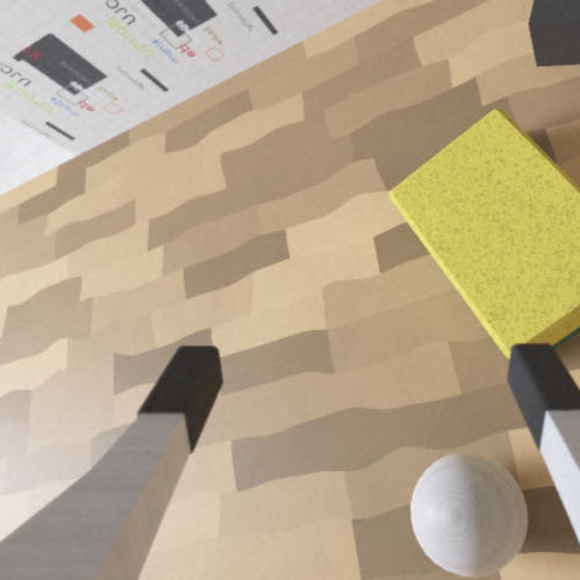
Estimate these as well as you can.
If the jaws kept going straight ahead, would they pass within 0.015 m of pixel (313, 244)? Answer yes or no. No.
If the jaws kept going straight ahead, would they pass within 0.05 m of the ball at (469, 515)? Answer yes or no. No.
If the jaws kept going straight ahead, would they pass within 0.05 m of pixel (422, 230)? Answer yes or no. Yes.
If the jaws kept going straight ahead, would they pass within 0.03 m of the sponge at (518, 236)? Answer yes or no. No.
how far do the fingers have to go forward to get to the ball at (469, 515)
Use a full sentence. The along-axis distance from the fingertips to the ball at (469, 515) works out to 0.020 m.
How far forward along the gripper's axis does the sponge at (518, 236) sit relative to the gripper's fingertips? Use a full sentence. In the gripper's forward direction, the gap from the tips to the sponge at (518, 236) measures 0.088 m.
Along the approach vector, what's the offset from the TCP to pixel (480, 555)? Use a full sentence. The fingertips would come level with pixel (480, 555) after a forward move of 0.015 m.
